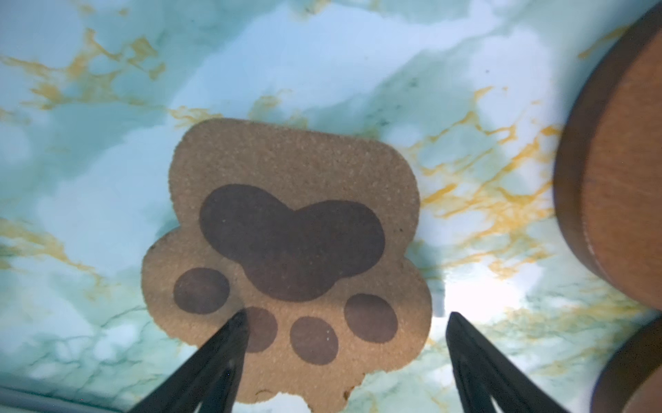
**Question:** More than 0.2 m between the camera and the point at (x=578, y=286)?
**Answer:** no

**Question:** What is the depth value of the tan paw-shaped coaster at (x=286, y=250) in m? Number only.
**Answer:** 0.088

**Question:** Can you estimate how far the tan paw-shaped coaster at (x=286, y=250) is from the point at (x=438, y=254) in m? Number only.
**Answer:** 0.060

